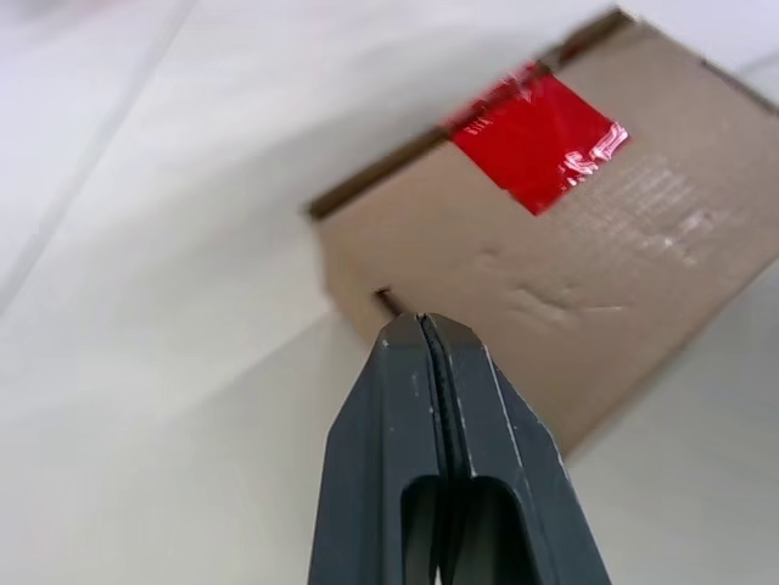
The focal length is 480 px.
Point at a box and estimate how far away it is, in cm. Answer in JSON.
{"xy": [573, 267], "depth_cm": 12.2}
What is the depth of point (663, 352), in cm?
11.0
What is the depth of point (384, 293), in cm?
12.4
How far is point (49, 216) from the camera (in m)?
0.231
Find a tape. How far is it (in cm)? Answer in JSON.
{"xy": [536, 133], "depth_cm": 14.2}
